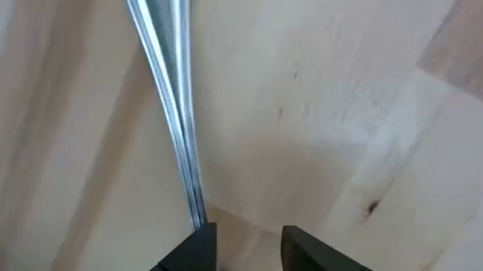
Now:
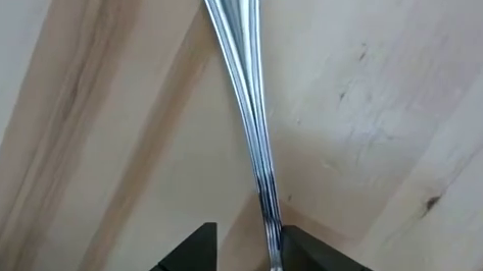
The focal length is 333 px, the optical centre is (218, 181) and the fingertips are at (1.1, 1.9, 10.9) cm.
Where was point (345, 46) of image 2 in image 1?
[280, 67]
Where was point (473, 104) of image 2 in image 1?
[401, 114]
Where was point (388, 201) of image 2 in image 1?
[332, 206]
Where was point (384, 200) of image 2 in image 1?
[328, 205]
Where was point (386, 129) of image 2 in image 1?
[324, 140]
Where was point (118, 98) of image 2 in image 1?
[72, 125]
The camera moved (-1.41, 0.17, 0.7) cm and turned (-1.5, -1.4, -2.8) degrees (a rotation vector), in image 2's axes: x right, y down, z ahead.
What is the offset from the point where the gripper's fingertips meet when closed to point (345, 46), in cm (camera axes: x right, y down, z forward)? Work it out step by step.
Same point in image 1: (280, 67)
Lens distortion: small
Corrected for the turn = (280, 67) rotated by (1.5, 1.4, 2.8) degrees = (295, 60)
Shift in x = 295 - 345 = -50 px
Pixels from centre = 295 - 218 = 77 px
Depth = (focal length * move right - pixels from centre * move ahead) / shift = (333 * (-1.41) - 77 * 0.7) / (-50) = (-469.53 - 53.9) / (-50) = -523.43 / (-50) = 10.5 cm
Right of the camera = (x - centre x) * depth / focal length = (345 - 218) * 10.5 / 333 = 4.0 cm
Down from the camera = (y - centre y) * depth / focal length = (46 - 181) * 10.5 / 333 = -4.3 cm
From the fingertips = (right, down, depth) - fingertips = (4.0, -4.3, 10.5) - (1.1, 1.9, 10.9) = (2.9, -6.2, -0.4) cm
Between the fingers? no
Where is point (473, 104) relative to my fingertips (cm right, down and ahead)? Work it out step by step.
Same point in image 1: (401, 114)
Lens distortion: small
Corrected for the turn = (401, 114) rotated by (1.5, 1.4, 2.8) degrees = (416, 113)
Shift in x = 416 - 473 = -57 px
Pixels from centre = 416 - 218 = 198 px
Depth = (focal length * move right - pixels from centre * move ahead) / shift = (333 * (-1.41) - 198 * 0.7) / (-57) = (-469.53 - 138.6) / (-57) = -608.13 / (-57) = 10.7 cm
Right of the camera = (x - centre x) * depth / focal length = (473 - 218) * 10.7 / 333 = 8.2 cm
Down from the camera = (y - centre y) * depth / focal length = (104 - 181) * 10.7 / 333 = -2.5 cm
From the fingertips = (right, down, depth) - fingertips = (8.2, -2.5, 10.7) - (1.1, 1.9, 10.9) = (7.1, -4.4, -0.2) cm
Between the fingers? no
